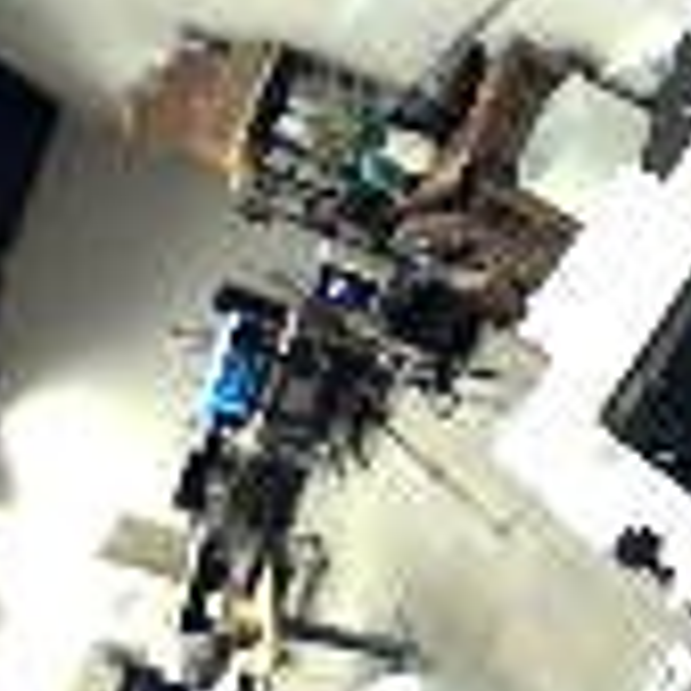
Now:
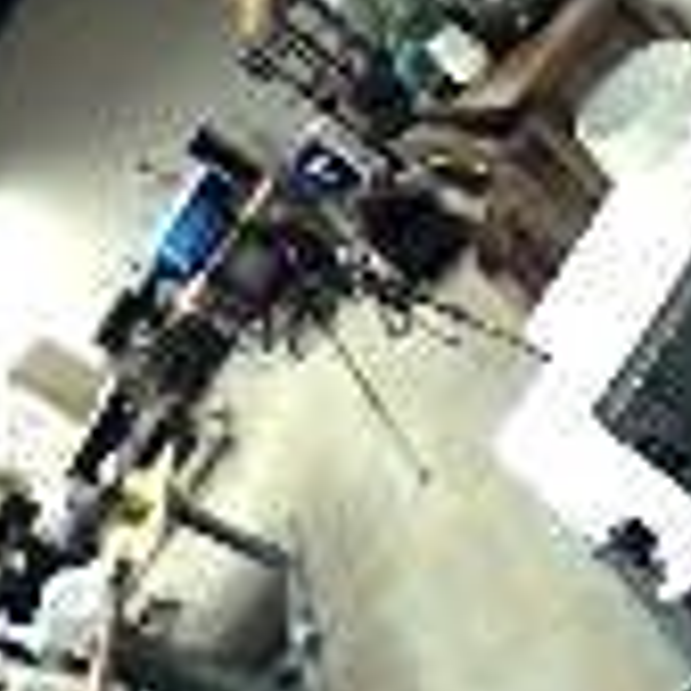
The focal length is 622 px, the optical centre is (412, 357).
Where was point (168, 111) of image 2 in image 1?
[191, 279]
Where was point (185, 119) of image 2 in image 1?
[205, 280]
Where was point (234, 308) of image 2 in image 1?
[296, 437]
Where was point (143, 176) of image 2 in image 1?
[180, 340]
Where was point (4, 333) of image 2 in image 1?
[86, 517]
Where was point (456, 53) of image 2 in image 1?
[408, 151]
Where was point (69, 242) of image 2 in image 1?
[129, 420]
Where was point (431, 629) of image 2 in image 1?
[543, 666]
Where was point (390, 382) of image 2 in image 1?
[453, 459]
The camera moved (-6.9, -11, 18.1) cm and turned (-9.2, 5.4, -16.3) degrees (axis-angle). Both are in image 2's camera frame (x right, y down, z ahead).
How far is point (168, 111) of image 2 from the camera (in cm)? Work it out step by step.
Same point in image 1: (191, 279)
Lens distortion: too large to triangulate
Depth ≈ 518.4 cm
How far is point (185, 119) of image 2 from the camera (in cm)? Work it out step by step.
Same point in image 1: (205, 280)
Lens distortion: too large to triangulate
Depth ≈ 522.4 cm
